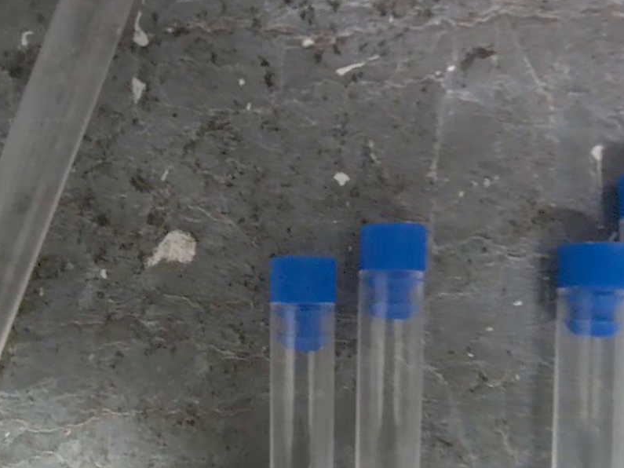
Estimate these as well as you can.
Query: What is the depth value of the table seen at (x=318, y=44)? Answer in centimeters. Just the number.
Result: 14.0
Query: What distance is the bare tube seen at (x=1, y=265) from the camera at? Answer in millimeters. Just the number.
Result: 124
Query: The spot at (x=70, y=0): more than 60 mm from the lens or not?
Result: Yes
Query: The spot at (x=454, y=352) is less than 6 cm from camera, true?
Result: No
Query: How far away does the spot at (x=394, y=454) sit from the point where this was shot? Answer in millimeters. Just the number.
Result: 131
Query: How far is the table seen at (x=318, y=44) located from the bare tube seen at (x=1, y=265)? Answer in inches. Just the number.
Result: 3.8
